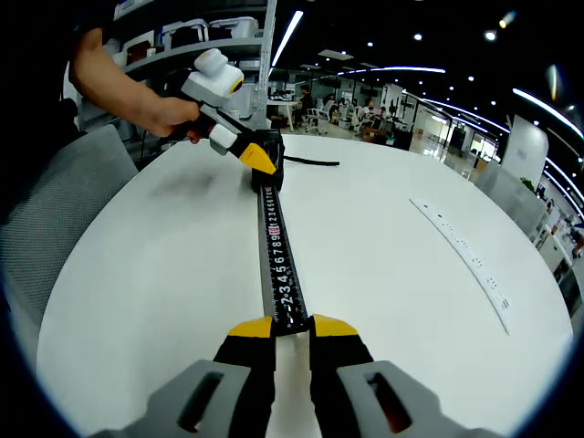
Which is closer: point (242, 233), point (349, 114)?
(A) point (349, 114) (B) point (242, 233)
B

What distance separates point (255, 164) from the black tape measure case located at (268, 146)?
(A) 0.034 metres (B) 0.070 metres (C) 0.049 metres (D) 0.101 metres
A

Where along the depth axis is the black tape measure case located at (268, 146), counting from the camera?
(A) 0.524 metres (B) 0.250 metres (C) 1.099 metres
B

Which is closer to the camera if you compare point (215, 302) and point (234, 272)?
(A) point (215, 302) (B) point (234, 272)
A

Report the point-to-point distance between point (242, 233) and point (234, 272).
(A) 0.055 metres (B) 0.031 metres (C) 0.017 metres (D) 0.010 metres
A

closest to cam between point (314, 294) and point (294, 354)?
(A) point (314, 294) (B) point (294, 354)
B

